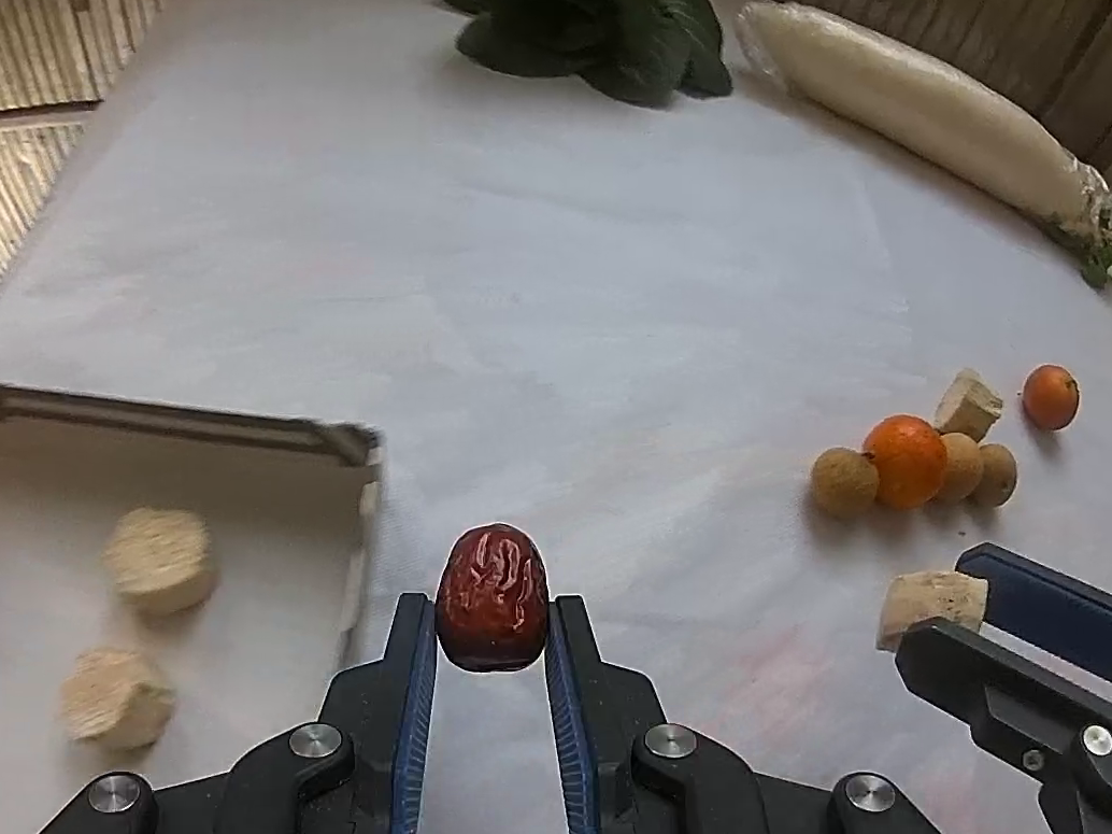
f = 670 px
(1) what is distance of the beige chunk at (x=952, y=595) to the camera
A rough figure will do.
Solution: 11 centimetres
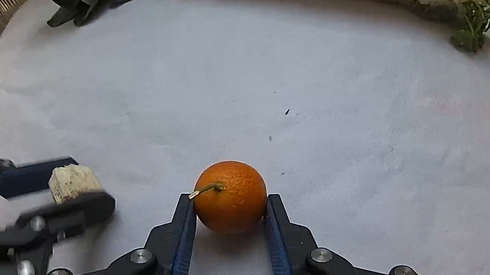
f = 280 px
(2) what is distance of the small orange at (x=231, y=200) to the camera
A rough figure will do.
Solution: 11 centimetres
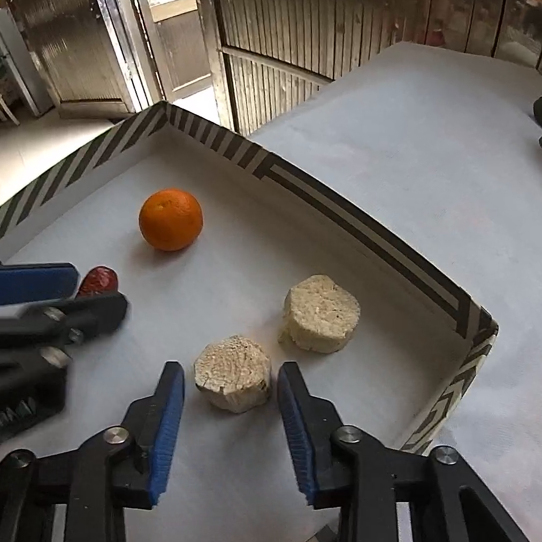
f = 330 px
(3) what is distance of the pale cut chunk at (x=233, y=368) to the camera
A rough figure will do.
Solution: 11 centimetres
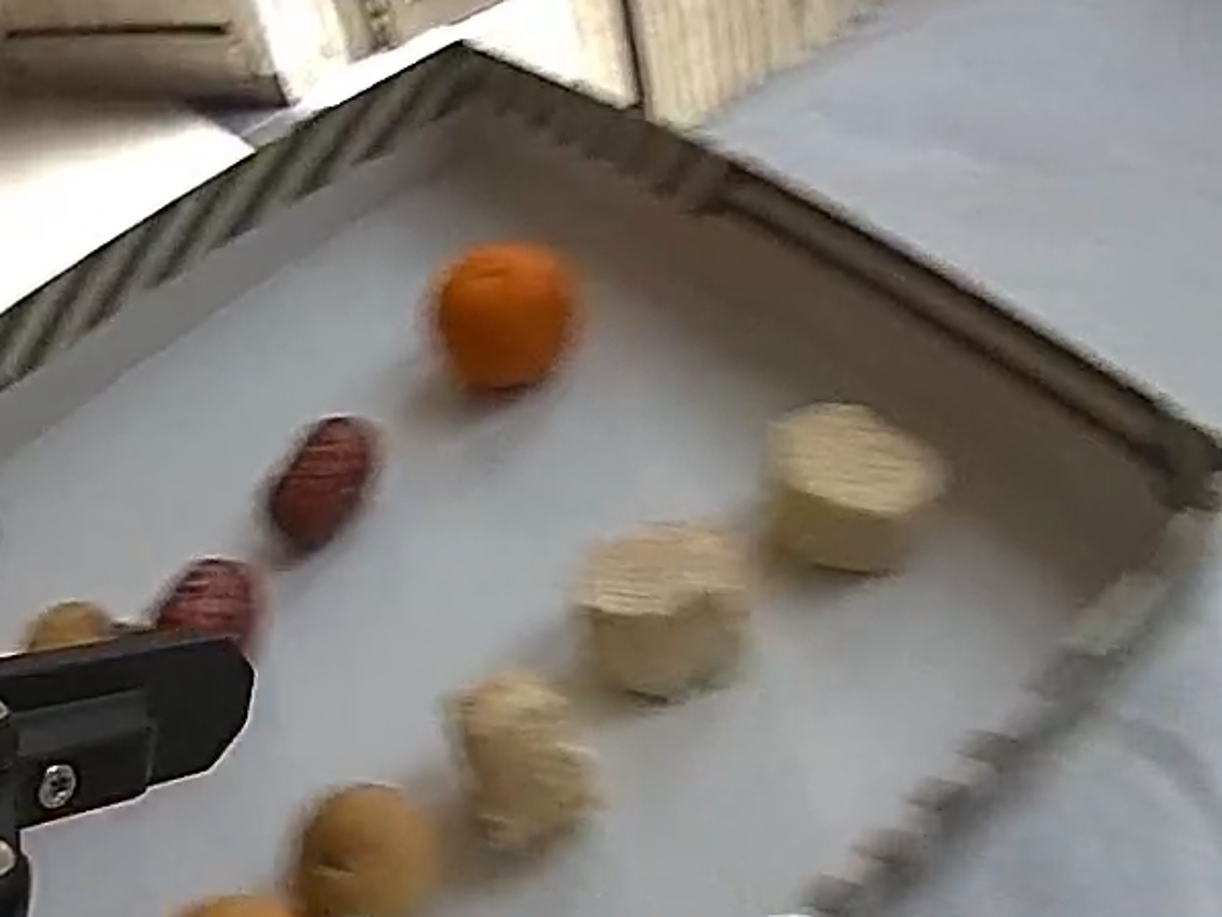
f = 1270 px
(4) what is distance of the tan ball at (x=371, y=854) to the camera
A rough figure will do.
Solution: 19 centimetres
